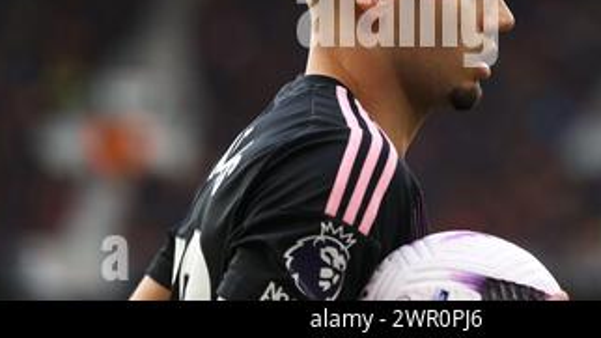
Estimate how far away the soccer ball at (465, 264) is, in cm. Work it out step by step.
Edge pixels: (361, 295), (567, 294)
True span ≈ 28.7 cm
Apparent span = sqrt((567 - 361)^2 + (295 - 294)^2) = 206 px
Focal length ≈ 3290 px
Distance = focal length * true span / apparent span = 3290 * 28.7 / 206 = 458.4 cm
